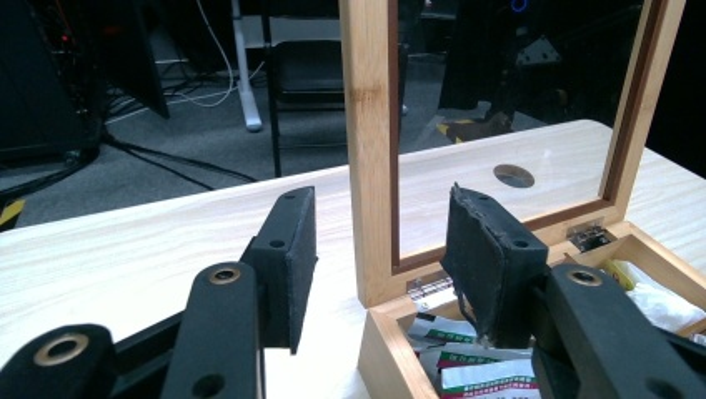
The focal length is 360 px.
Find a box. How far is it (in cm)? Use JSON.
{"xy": [581, 163], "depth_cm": 25.6}
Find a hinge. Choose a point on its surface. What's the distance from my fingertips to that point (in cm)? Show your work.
Where the fingertips would meet: pixel (383, 223), depth ≈ 11.4 cm
Hinge: pixel (586, 235), depth ≈ 26.8 cm
Forward = object depth − fingertip depth = 26.8 − 11.4 = 15.4 cm
Right of the fingertips ≈ 16.5 cm
Down from the fingertips ≈ 1.9 cm
Straight-line distance = √(forward² + right² + down²) = √(15.4² + 16.5² + 1.9²) = 22.6 cm
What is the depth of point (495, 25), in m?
0.186
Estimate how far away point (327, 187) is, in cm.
40.7
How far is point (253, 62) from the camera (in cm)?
192.6
